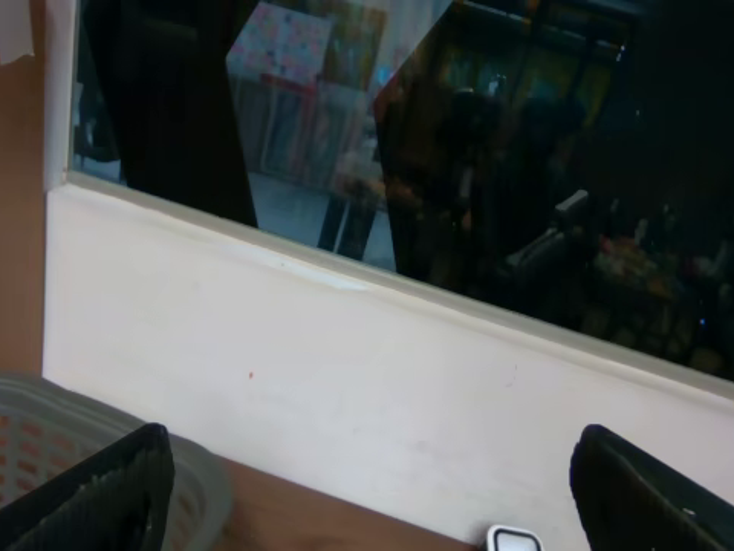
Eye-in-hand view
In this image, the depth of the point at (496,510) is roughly 75 cm.
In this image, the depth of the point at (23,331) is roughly 73 cm.
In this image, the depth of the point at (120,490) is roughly 8 cm.
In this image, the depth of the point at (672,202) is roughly 61 cm.
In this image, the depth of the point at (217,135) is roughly 68 cm.
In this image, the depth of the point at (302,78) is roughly 64 cm.
